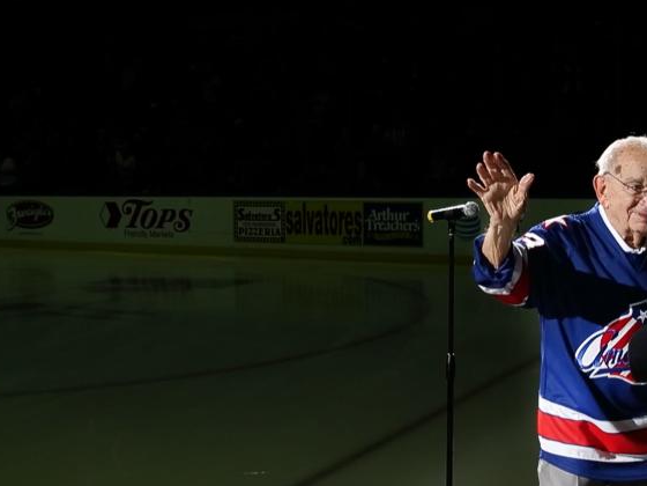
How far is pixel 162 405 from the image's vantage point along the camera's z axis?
6.43 m

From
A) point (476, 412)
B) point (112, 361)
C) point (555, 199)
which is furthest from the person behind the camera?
point (555, 199)

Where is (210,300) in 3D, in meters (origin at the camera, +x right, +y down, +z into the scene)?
(-1.28, 0.65, 11.70)

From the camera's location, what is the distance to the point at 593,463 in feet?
7.71

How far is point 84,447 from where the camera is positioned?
18.0ft

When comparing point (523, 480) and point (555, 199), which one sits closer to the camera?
point (523, 480)

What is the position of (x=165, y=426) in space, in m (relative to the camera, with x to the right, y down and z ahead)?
(-0.90, 1.05, 5.91)

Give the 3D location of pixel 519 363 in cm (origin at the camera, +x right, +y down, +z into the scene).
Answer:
(147, 91, 760)

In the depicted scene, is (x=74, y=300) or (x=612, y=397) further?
(x=74, y=300)

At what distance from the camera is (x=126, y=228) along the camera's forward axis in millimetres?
18597

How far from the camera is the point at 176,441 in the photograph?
5.55 meters

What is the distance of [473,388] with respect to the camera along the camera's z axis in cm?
681

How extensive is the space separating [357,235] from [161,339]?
25.4ft

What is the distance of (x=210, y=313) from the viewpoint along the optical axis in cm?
1061

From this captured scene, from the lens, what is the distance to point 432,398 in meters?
6.48

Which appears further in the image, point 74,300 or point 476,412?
point 74,300

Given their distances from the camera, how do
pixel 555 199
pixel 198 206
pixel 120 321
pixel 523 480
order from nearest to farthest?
pixel 523 480, pixel 120 321, pixel 555 199, pixel 198 206

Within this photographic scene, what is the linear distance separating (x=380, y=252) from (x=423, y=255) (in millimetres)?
758

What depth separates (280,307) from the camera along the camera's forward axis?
11.0 m

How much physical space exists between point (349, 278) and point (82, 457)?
8873 mm

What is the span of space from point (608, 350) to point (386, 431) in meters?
3.43

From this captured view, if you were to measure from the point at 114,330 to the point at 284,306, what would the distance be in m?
2.18

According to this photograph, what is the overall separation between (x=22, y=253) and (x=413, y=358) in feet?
40.6
